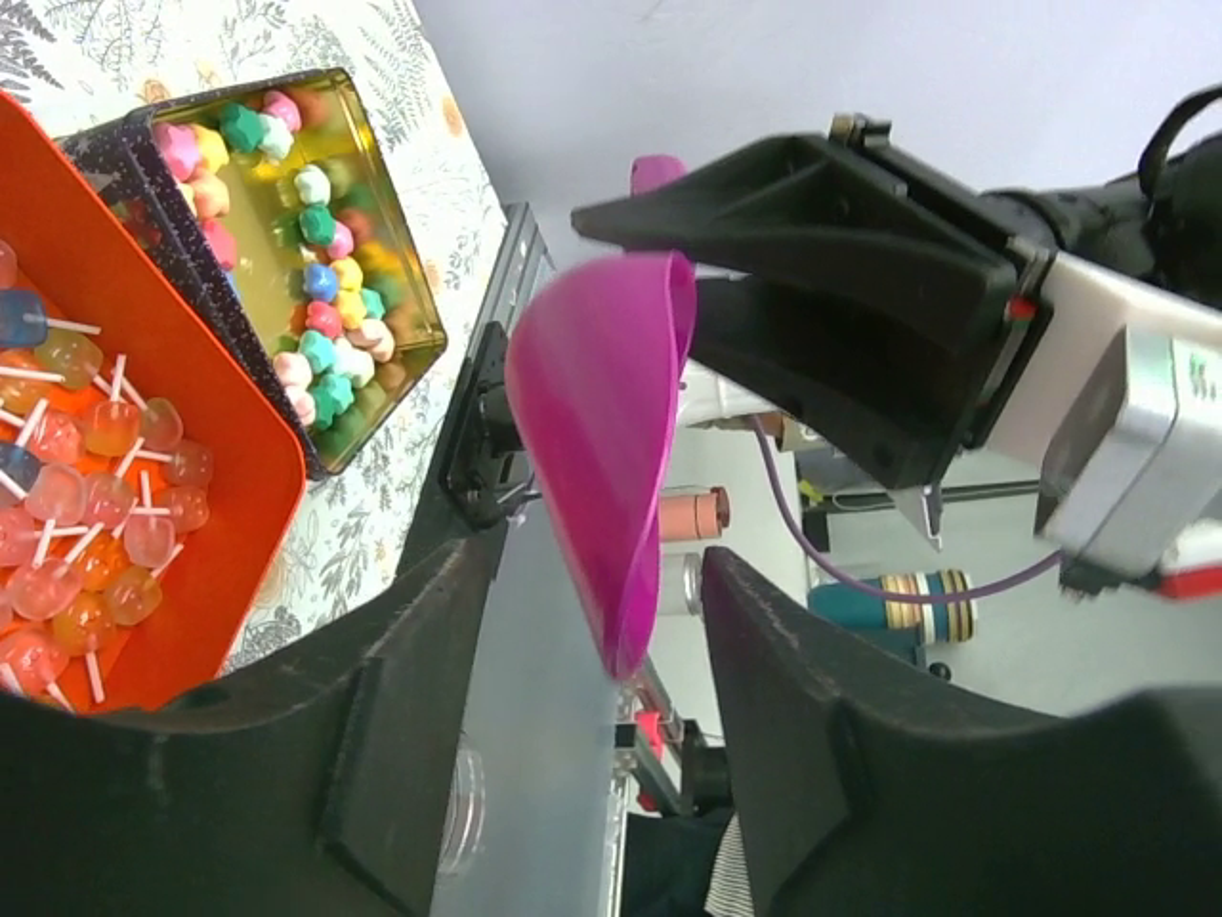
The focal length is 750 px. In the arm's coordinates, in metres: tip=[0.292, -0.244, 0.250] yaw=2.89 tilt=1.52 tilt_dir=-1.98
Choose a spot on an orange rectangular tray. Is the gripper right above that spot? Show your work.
Orange rectangular tray: pixel (96, 277)
Going straight down, the gripper lands at: (588, 555)
Error right in the picture ≈ 0.000 m
Error up in the picture ≈ 0.136 m
Picture right, in the arm's axes = (cos(yaw), sin(yaw)) = (cos(2.89), sin(2.89)) = (-0.969, 0.249)
Picture up, in the arm's axes = (-sin(yaw), cos(yaw)) = (-0.249, -0.969)
Move = error right × picture right + error up × picture up = 0.000 × (-0.969, 0.249) + 0.136 × (-0.249, -0.969) = (-0.034, -0.132) m
Goal = tip + move = (0.292, -0.244) + (-0.034, -0.132) = (0.258, -0.376) m
Distance to move = √((-0.034)² + (-0.132)²) = 0.136 m
Lined up (within 0.02 m)? 0.136 ≥ 0.02, so no
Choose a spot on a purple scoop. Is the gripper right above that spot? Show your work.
Purple scoop: pixel (600, 342)
Going straight down, the gripper lands at: (588, 555)
Error right in the picture ≈ -0.005 m
Error up in the picture ≈ 0.049 m
Picture right, in the arm's axes = (cos(yaw), sin(yaw)) = (cos(2.89), sin(2.89)) = (-0.969, 0.249)
Picture up, in the arm's axes = (-sin(yaw), cos(yaw)) = (-0.249, -0.969)
Move = error right × picture right + error up × picture up = -0.005 × (-0.969, 0.249) + 0.049 × (-0.249, -0.969) = (-0.007, -0.049) m
Goal = tip + move = (0.292, -0.244) + (-0.007, -0.049) = (0.285, -0.293) m
Distance to move = √((-0.007)² + (-0.049)²) = 0.049 m
Lined up (within 0.02 m)? 0.049 ≥ 0.02, so no
